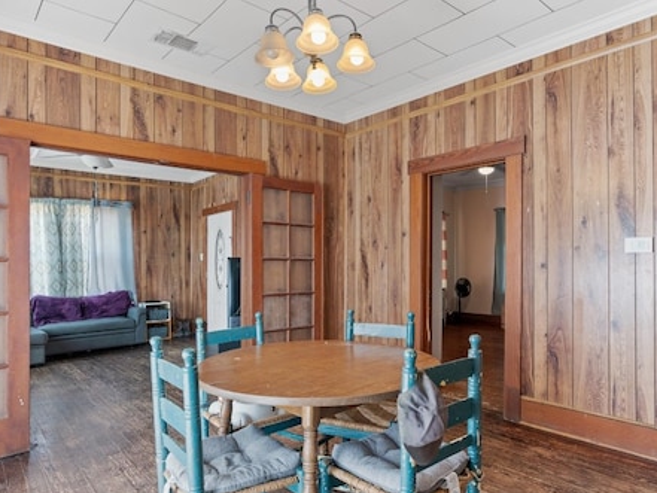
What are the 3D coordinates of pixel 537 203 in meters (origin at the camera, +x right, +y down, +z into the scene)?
(1.57, -0.32, 3.37)

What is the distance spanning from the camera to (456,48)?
136 inches

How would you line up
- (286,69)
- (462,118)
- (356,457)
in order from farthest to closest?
(462,118) → (286,69) → (356,457)

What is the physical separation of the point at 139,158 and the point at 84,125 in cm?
43

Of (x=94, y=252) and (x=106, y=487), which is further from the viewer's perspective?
(x=94, y=252)

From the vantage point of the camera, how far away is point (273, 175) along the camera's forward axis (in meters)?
4.44

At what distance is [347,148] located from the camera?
497cm

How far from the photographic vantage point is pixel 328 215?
490 cm

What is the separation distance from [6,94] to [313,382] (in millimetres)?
2891

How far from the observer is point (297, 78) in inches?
93.9

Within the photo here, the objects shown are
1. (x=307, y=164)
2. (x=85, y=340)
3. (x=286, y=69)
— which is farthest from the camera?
(x=85, y=340)

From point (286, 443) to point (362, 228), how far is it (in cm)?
240

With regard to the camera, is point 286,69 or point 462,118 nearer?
point 286,69

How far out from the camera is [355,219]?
4.87m

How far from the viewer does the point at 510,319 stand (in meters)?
3.48

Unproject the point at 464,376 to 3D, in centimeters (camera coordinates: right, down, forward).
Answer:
(49, 47, 160)

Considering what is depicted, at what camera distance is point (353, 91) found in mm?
4283

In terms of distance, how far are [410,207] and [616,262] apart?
1828mm

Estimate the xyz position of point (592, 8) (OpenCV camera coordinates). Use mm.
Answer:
(1666, -1497, 2886)

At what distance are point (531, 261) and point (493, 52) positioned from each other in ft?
5.28

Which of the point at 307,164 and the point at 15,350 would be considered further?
the point at 307,164

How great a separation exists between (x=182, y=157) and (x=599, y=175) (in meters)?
3.14

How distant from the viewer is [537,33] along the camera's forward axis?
3200 millimetres
